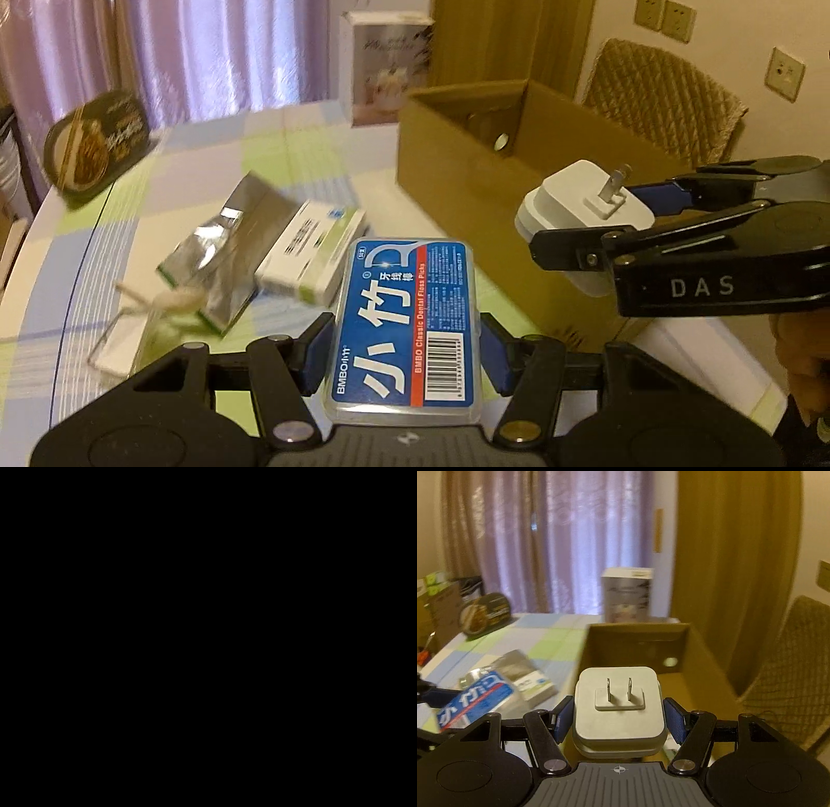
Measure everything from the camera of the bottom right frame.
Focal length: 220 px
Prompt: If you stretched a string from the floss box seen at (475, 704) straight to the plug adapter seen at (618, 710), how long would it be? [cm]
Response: Approximately 11.7 cm

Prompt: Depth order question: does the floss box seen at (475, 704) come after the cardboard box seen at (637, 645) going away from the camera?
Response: No

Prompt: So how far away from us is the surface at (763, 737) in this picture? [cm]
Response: Approximately 6.8 cm

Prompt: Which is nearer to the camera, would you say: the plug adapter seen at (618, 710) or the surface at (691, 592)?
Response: The plug adapter seen at (618, 710)

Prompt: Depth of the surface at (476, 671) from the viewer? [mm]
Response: Approximately 401 mm

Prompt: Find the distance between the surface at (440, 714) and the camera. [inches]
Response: Approximately 5.3 in

